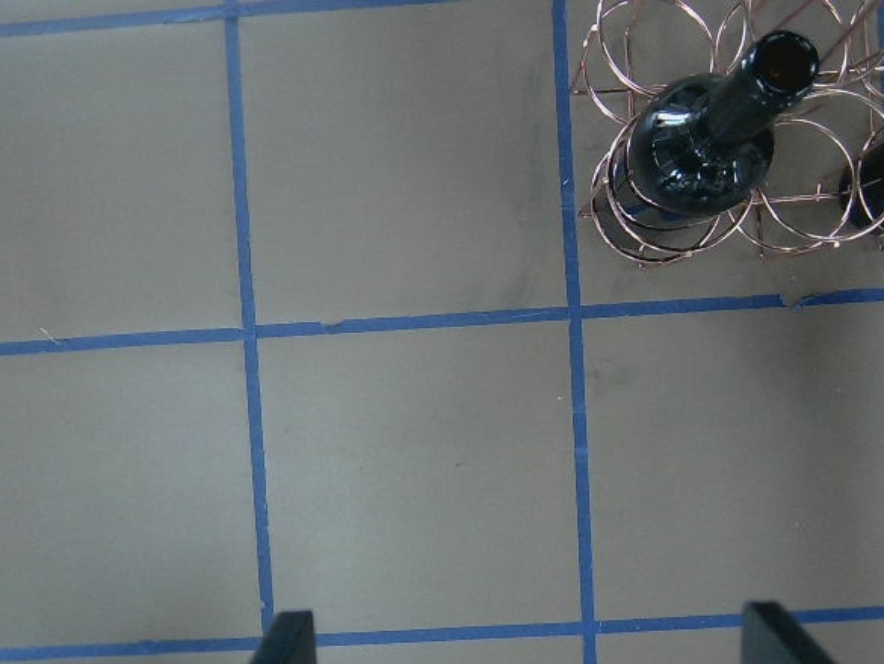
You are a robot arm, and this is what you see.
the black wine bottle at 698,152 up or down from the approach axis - Up.
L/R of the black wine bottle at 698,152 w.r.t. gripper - Right.
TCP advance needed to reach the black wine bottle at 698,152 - 7.6 in.
